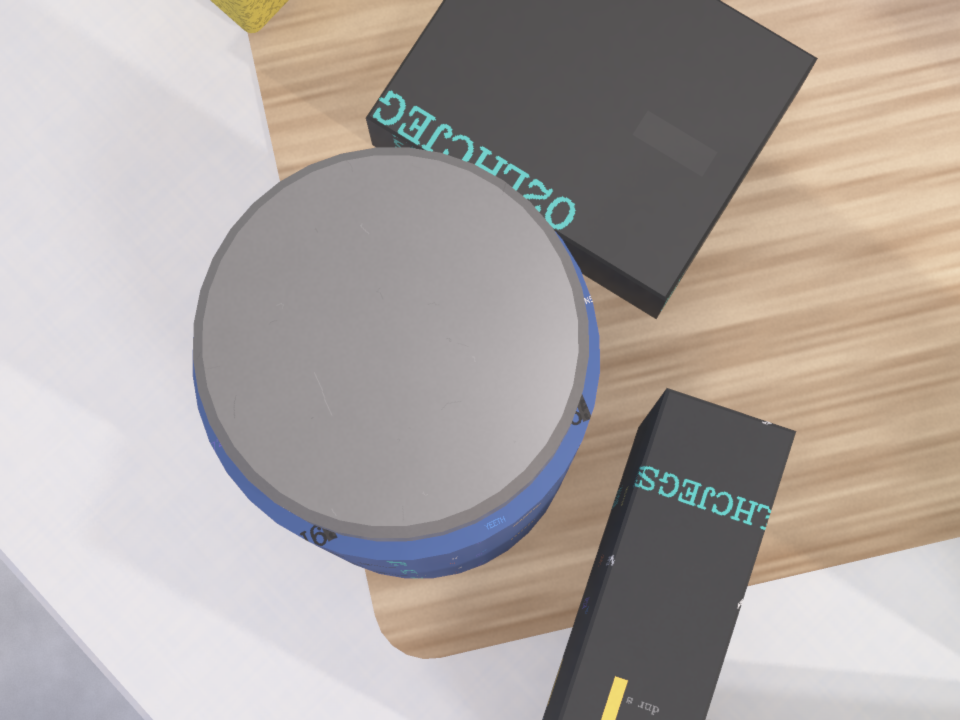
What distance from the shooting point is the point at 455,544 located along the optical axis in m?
0.329

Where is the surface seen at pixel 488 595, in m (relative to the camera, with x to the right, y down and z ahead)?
(0.002, 0.059, 0.448)

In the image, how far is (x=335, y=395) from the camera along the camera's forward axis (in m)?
0.314

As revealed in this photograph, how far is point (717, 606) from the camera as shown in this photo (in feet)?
1.221

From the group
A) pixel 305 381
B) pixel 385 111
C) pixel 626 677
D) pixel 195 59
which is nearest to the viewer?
pixel 305 381

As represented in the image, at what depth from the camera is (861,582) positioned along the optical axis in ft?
1.473

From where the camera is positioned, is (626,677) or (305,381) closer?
(305,381)

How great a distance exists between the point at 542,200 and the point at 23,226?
5.41 inches

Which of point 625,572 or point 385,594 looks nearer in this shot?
point 625,572

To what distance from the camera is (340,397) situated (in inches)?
12.37

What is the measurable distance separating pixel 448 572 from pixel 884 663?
4.50 inches

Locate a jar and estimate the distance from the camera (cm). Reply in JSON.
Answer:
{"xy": [396, 360], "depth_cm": 31.5}

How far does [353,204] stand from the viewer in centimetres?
32.0

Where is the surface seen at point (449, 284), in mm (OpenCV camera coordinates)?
(-5, -13, 317)

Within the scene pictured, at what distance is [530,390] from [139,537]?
172mm

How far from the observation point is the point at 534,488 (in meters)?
0.329

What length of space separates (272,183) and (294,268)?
0.499 ft

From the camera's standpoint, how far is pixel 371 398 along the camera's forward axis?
314 millimetres
